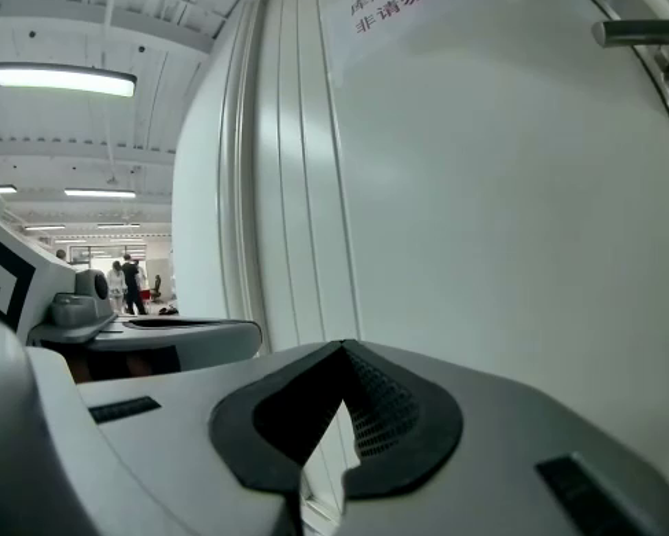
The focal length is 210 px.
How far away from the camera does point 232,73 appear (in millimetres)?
472

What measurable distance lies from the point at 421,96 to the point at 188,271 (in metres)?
1.15

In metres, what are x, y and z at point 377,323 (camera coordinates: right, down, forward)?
(0.059, 0.078, 0.285)

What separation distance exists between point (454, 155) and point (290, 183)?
297 mm

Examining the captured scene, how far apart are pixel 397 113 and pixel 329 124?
0.13 metres

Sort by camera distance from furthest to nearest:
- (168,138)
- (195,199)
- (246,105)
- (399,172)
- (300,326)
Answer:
1. (168,138)
2. (195,199)
3. (246,105)
4. (300,326)
5. (399,172)

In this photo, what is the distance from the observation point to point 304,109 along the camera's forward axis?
33.3cm

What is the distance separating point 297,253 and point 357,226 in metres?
0.15

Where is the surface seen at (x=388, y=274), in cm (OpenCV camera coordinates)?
(6.9, 0.9, 26.4)

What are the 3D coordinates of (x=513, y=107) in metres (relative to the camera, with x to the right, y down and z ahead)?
(0.184, -0.158, 0.131)

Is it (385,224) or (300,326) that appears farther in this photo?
(300,326)

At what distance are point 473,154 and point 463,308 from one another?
0.17 meters

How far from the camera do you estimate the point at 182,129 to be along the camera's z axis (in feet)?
3.97

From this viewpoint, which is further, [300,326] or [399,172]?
[300,326]

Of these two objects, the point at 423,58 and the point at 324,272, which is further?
the point at 324,272

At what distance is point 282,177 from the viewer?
398mm

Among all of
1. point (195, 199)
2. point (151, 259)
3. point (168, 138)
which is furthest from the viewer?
point (151, 259)

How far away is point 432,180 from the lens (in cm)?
20.8

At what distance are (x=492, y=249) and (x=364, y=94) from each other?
10.87 inches

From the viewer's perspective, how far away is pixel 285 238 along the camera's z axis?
0.41m

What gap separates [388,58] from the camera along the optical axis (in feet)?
0.68

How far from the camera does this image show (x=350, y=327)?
31.8 cm

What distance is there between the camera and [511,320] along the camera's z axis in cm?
17.1
